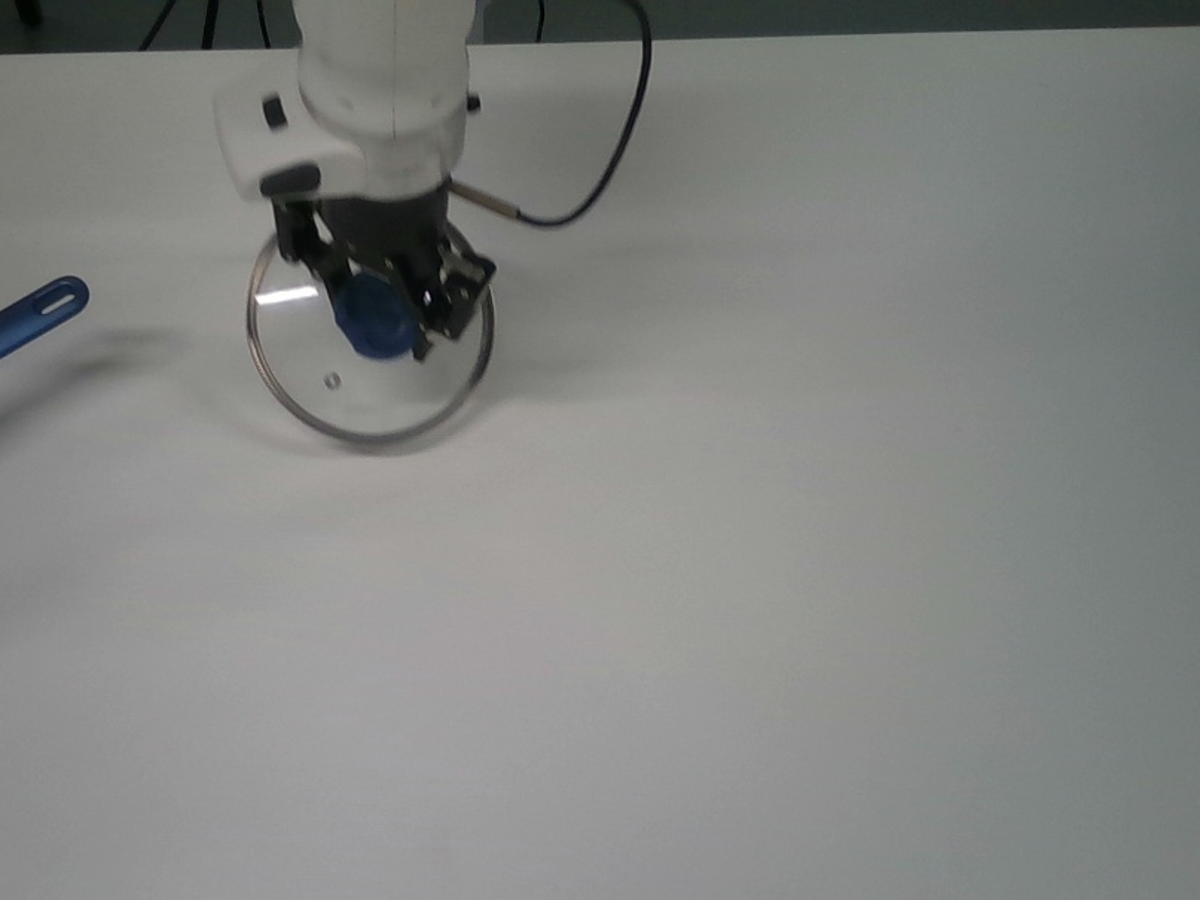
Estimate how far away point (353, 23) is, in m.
0.598
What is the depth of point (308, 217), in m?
0.807
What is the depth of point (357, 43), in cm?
60.7
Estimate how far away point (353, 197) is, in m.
0.714
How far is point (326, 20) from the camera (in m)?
0.604
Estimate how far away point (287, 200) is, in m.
0.793
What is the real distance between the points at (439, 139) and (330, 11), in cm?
9.8
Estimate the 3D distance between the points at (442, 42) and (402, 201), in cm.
11.2
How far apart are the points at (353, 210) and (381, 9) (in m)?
0.149
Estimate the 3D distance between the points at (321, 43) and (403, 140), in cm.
6.6
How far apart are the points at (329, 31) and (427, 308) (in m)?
0.232
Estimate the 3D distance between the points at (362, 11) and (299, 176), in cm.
11.0
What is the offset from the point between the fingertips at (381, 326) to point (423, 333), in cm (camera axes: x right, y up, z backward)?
3.0, -1.0, 3.4
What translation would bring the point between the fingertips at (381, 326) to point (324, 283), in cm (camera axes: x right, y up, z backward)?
-3.4, 2.4, 2.3
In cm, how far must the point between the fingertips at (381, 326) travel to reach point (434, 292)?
6.2
